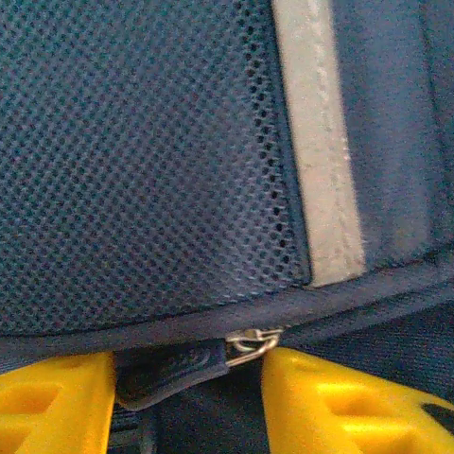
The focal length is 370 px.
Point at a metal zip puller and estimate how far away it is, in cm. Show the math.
Pixel: (247, 344)
Opposite edges: (228, 348), (276, 346)
Size in the image = √((276 - 228)² + (348 - 346)²) = 48 px
Actual size ≈ 1.1 cm
Distance = focal length · actual size / size in the image = 370 · 1.1 / 48 = 8.5 cm
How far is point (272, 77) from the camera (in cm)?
6.7
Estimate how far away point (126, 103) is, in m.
0.070
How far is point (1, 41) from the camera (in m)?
0.068
